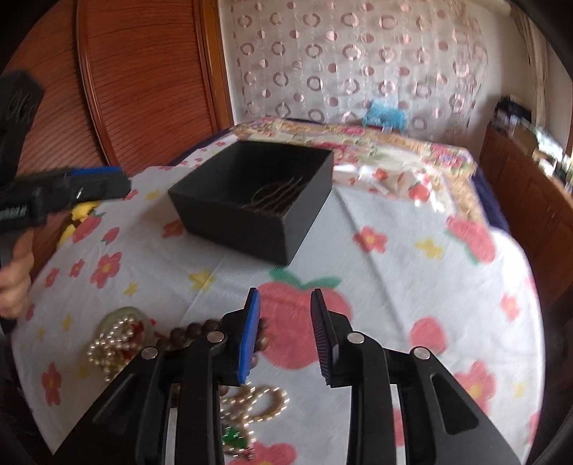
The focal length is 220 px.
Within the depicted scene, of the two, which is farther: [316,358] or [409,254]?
[409,254]

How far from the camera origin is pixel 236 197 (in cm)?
26.2

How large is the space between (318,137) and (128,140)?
96.2 cm

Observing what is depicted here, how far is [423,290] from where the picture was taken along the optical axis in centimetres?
15.9

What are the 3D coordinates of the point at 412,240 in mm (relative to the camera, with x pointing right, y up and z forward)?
(128, 1, 198)

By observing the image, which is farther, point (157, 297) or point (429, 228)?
point (429, 228)

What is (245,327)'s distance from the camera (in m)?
0.083

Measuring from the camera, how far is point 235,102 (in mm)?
1929

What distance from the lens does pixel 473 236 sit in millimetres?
192

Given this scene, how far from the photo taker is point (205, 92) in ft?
3.270

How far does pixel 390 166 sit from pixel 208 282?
92.9 cm

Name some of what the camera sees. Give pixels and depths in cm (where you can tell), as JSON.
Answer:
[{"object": "pale green disc", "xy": [124, 317], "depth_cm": 15.2}, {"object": "brown bead string", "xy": [186, 333]}]

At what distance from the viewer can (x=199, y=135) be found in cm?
109.2

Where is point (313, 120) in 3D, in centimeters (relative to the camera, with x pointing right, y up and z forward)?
(26.0, 114.4, 184.1)

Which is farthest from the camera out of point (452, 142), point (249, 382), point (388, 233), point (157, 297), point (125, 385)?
point (452, 142)

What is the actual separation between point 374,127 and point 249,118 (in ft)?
4.186

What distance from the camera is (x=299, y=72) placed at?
153.1 centimetres

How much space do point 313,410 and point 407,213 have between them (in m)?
0.220
